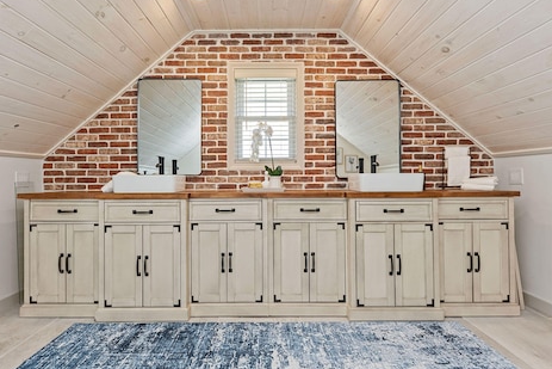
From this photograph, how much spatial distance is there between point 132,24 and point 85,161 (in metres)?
1.49

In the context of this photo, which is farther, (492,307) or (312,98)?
(312,98)

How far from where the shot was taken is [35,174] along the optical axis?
3712mm

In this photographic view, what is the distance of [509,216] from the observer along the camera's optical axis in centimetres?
327

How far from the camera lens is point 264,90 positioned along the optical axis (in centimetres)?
386

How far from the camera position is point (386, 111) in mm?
3869

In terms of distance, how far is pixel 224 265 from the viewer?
10.5ft

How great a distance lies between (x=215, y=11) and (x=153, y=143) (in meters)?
1.33

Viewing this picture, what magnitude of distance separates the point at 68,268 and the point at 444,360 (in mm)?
2758

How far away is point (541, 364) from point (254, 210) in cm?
207

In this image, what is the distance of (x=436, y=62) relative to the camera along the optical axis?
315cm

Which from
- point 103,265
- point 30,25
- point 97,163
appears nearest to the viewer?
point 30,25

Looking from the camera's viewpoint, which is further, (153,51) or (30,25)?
(153,51)

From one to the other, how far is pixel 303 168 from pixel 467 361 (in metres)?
2.04

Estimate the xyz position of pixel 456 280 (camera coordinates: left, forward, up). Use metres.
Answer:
(-1.42, 3.26, -0.75)

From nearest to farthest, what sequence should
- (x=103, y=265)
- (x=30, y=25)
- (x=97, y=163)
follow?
1. (x=30, y=25)
2. (x=103, y=265)
3. (x=97, y=163)

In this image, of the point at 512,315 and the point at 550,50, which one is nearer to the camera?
the point at 550,50

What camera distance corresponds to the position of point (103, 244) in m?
3.13

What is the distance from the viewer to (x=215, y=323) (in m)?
3.09

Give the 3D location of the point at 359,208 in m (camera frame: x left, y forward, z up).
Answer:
(-0.65, 3.19, -0.18)

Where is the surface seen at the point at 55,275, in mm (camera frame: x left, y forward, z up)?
(1739, 3190, -712)

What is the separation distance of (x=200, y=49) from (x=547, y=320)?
12.0ft

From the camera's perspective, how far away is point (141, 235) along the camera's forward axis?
315 cm
